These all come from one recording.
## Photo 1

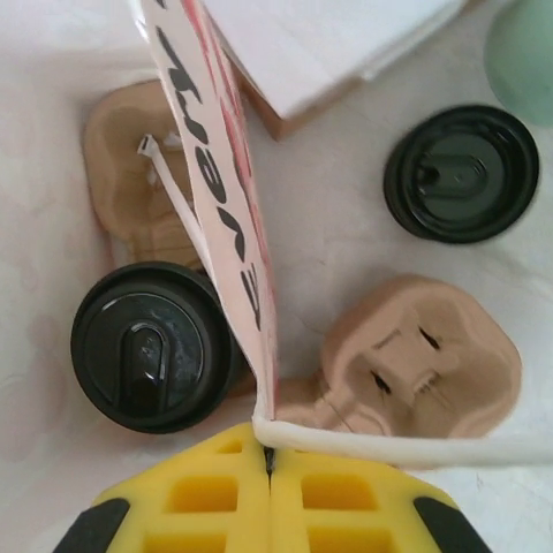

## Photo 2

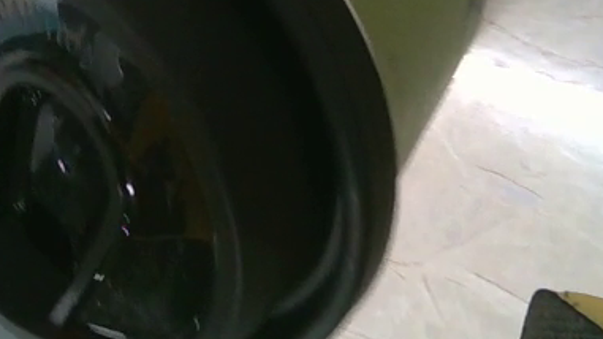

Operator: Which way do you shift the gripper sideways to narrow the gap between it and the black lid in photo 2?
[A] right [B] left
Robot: B
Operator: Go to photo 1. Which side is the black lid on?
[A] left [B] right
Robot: B
